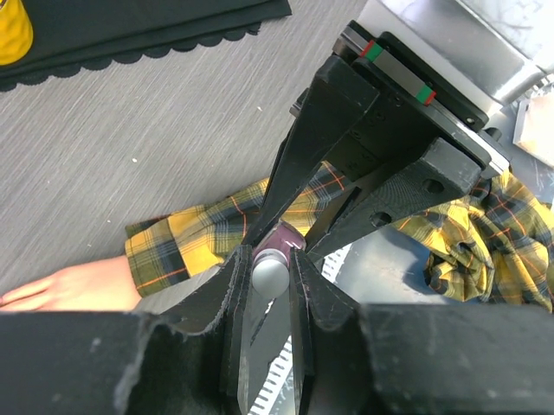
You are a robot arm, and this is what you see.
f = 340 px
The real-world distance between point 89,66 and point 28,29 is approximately 6.4 centimetres.
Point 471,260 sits 52.4 centimetres from the camera.
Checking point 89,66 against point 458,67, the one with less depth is point 458,67.
